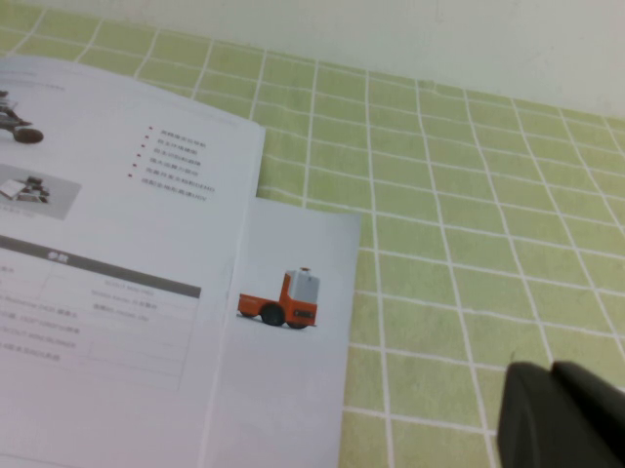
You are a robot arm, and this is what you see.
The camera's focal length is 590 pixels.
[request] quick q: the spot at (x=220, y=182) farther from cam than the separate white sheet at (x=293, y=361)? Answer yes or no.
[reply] Yes
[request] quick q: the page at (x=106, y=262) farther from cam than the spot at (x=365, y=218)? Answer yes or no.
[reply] No
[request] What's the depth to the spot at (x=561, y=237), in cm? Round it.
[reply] 42 centimetres
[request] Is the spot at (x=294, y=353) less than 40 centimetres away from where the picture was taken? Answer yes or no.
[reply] Yes
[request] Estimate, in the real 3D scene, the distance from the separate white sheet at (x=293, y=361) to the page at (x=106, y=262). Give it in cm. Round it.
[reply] 11 centimetres
